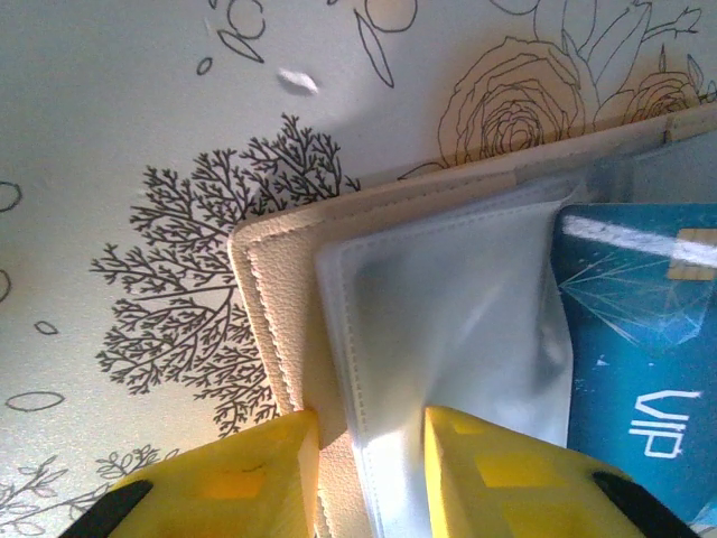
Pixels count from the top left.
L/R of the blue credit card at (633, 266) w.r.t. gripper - right
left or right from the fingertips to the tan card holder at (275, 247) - left
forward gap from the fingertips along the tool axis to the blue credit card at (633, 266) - 0.010 meters
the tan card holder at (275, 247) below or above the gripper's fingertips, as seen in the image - above
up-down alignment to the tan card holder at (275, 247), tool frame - 0.041 meters up
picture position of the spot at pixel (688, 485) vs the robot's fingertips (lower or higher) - lower
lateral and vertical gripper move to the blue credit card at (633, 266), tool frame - 0.053 meters right / 0.034 meters up
